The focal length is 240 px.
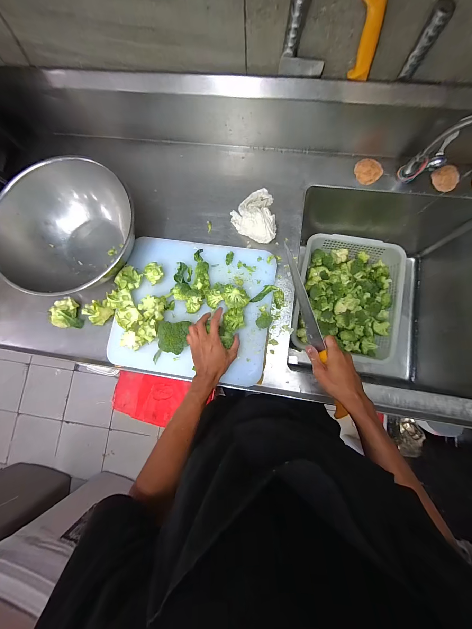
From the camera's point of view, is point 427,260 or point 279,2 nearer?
point 279,2

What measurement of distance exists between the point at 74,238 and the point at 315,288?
2.541 ft

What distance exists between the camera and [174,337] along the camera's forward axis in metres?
0.553

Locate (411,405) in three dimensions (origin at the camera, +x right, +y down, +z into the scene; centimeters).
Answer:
(41.4, 21.5, 56.1)

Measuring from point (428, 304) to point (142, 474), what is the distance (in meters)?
1.026

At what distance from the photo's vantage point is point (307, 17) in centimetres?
43.6

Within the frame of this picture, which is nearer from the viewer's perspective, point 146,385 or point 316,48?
point 316,48

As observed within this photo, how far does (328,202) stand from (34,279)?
3.166ft

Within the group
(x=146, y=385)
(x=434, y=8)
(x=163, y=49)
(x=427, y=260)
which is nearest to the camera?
(x=434, y=8)

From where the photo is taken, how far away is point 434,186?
0.638 meters

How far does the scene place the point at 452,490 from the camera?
91.6 cm

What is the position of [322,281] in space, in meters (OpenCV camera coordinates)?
(0.334, -0.127, 0.922)

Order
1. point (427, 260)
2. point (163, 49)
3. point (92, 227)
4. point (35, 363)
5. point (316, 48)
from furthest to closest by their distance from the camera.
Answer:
point (35, 363)
point (427, 260)
point (92, 227)
point (163, 49)
point (316, 48)

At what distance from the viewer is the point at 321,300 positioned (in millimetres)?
857

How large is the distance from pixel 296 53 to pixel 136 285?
0.606 m

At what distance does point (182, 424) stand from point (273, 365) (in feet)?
0.848

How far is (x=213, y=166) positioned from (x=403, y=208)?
66.3 centimetres

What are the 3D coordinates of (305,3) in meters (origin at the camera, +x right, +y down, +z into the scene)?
(0.119, -0.535, 0.410)

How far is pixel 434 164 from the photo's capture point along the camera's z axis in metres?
0.595

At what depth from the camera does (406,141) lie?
0.638 meters

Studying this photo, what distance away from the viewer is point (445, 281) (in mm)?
797

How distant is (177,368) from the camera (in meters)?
0.582
